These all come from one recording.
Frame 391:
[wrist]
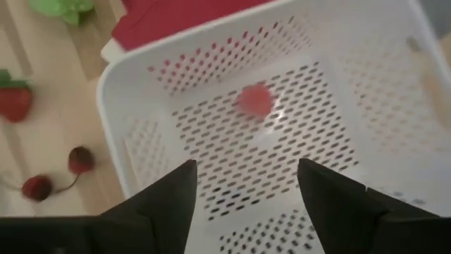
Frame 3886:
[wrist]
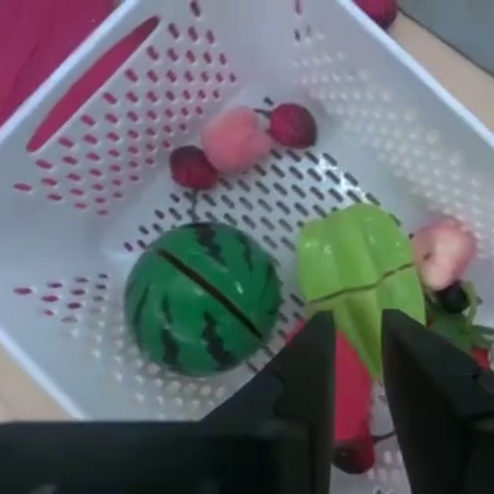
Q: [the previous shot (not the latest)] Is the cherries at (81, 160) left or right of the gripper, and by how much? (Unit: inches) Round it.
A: left: 5 in
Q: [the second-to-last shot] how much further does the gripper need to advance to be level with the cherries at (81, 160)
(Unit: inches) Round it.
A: approx. 3 in
